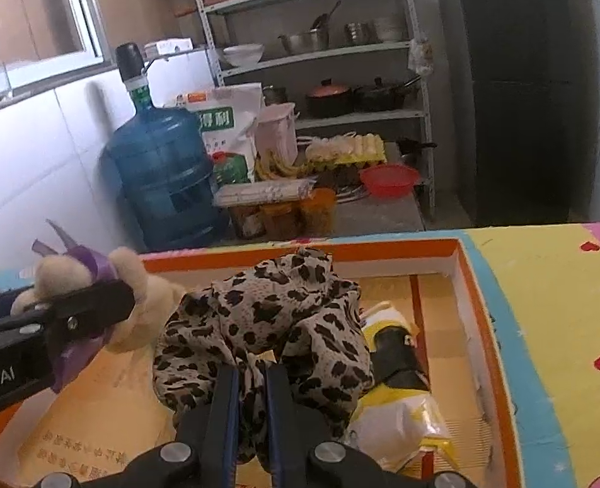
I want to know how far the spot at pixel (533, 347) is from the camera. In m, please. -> approximately 0.208 m
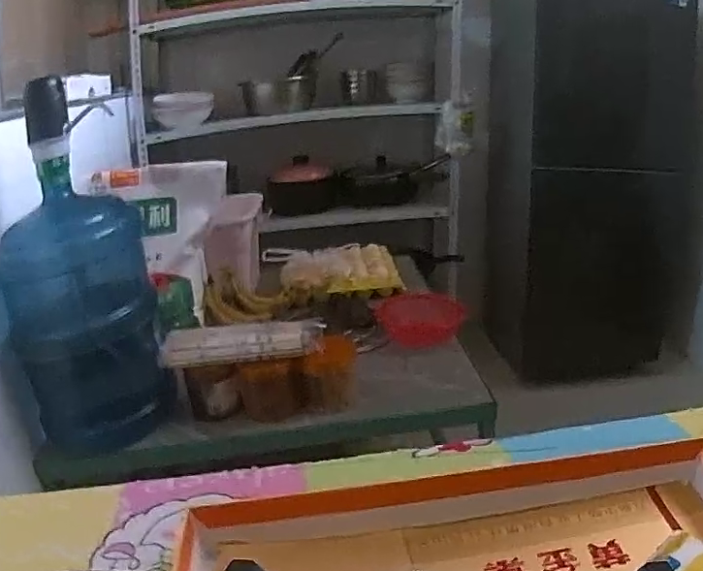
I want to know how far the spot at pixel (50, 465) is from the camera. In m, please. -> approximately 0.896 m
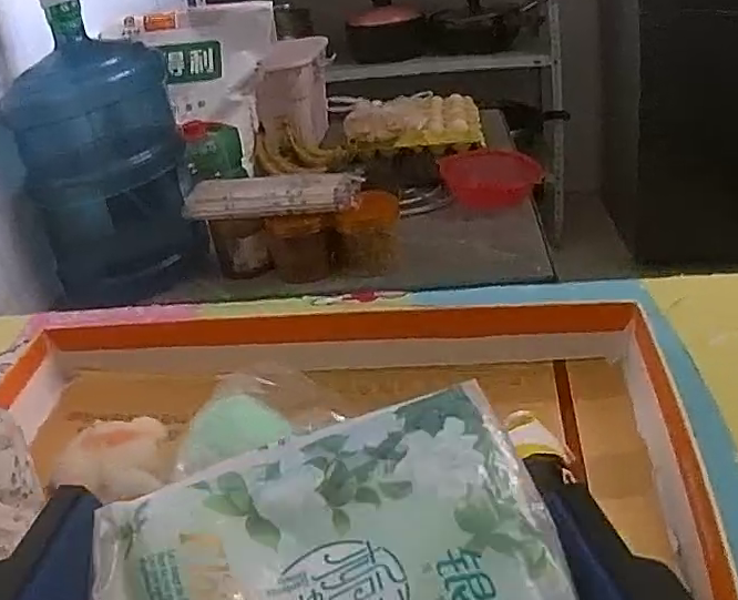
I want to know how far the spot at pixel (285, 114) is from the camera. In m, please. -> approximately 1.389 m
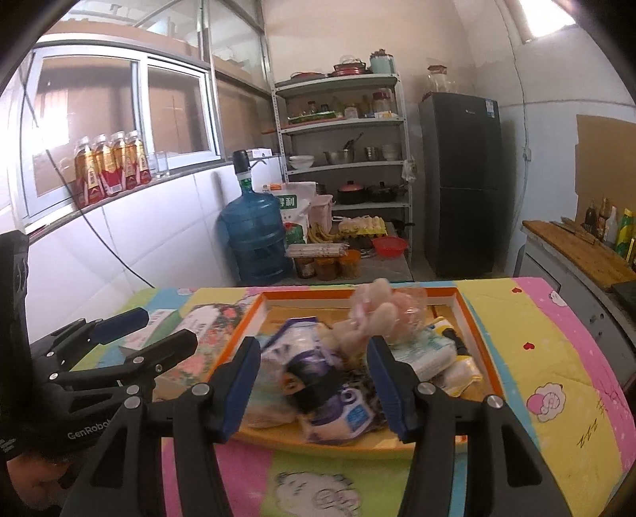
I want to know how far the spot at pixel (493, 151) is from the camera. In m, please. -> approximately 1.258 m
